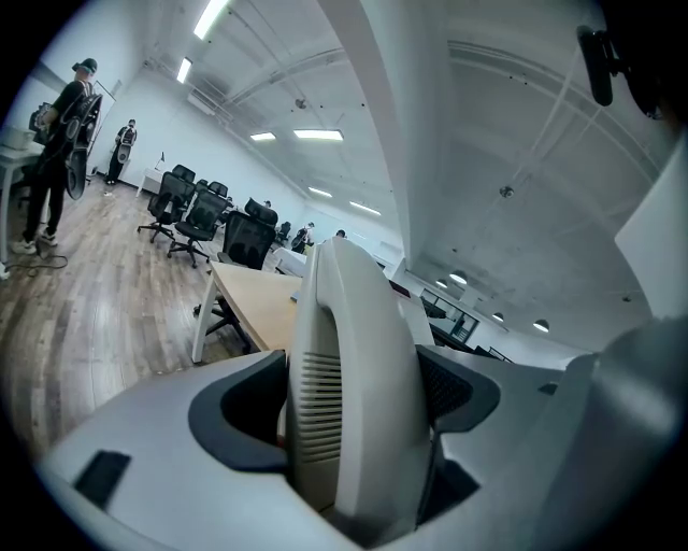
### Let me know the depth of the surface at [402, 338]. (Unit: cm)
Roughly 9.5cm

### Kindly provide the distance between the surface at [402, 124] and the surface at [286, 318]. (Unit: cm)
Roughly 152.4cm

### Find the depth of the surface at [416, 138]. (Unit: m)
Roughly 1.222m

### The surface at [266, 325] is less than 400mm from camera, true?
No

